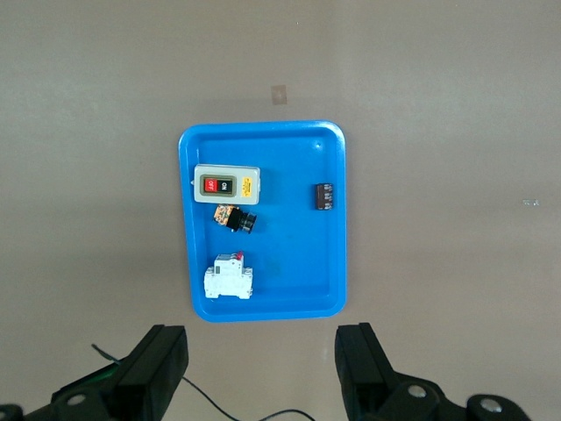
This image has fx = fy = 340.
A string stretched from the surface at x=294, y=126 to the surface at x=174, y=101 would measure 7.8 in.
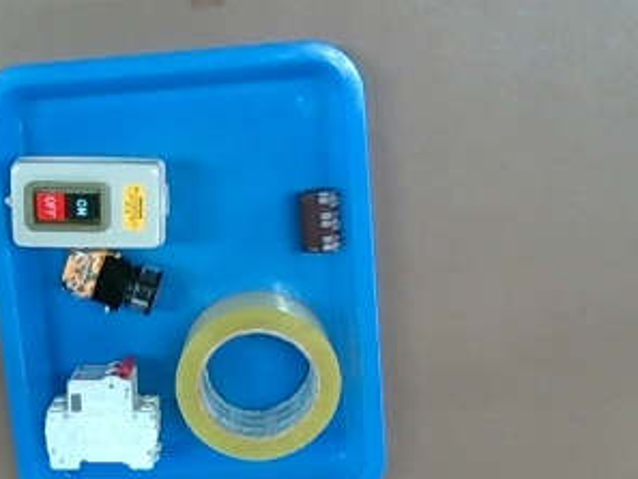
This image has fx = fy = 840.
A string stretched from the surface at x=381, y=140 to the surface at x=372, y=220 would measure 2.2 in.
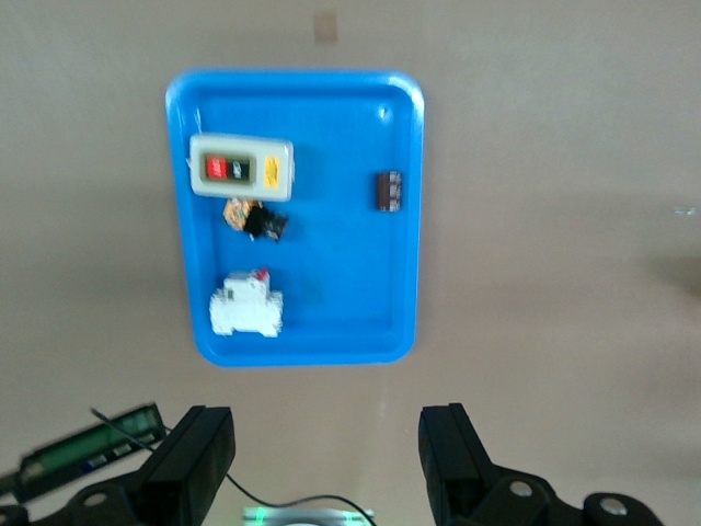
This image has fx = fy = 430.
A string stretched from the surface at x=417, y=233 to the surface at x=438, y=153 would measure 3.7 in.
